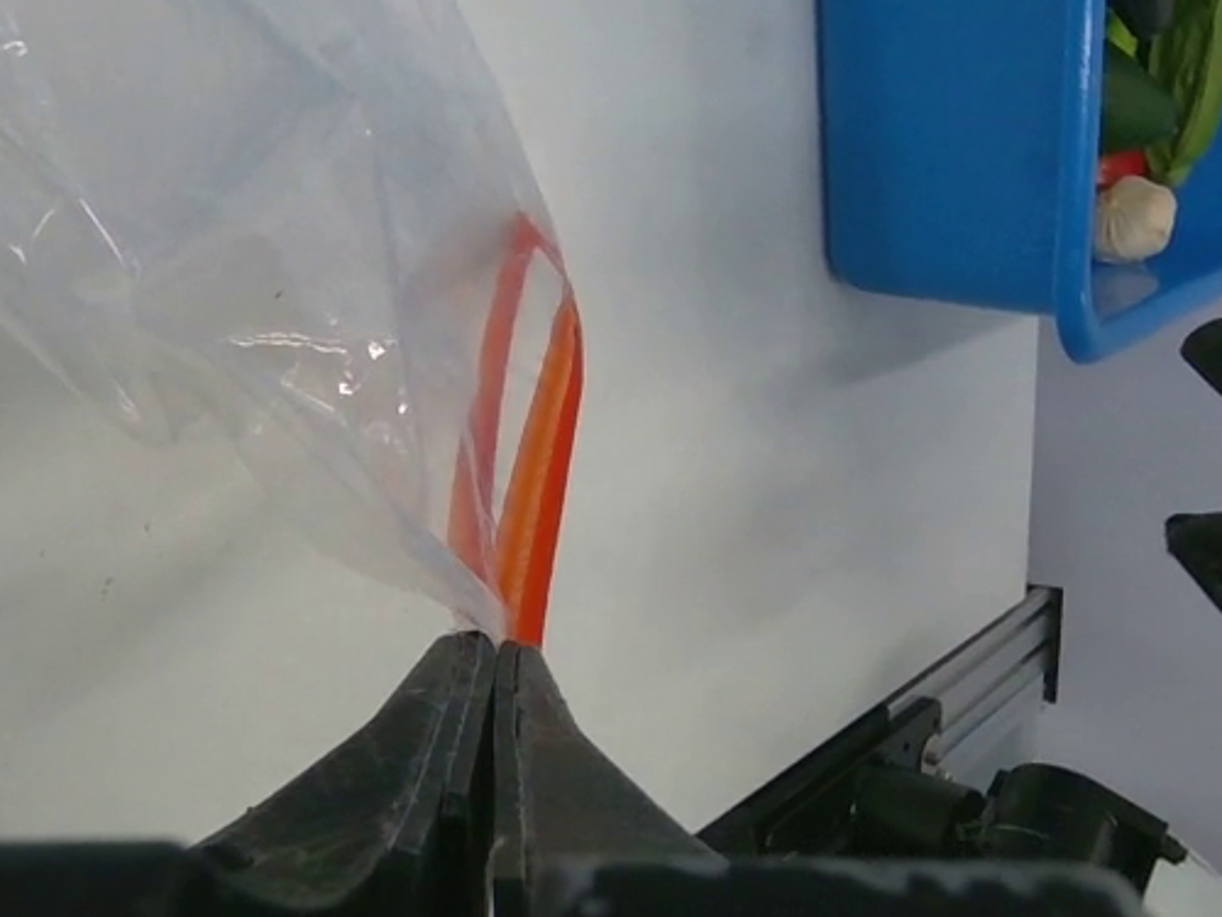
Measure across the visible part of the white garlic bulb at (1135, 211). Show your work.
Physical span ~ 4.4 cm
Opposite edges: (1131, 262), (1139, 176)
Span in pixels = sqrt((1139 - 1131)**2 + (262 - 176)**2) = 86 px
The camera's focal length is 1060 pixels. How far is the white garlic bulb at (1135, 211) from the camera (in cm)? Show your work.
Distance = focal length * physical span / span in pixels = 1060 * 4.4 / 86 = 54.2 cm
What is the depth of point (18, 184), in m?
0.249
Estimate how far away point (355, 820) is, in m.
0.085
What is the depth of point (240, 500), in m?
0.303
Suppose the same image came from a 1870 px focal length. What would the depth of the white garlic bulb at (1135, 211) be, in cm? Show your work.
Distance = focal length * physical span / span in pixels = 1870 * 4.4 / 86 = 95.7 cm
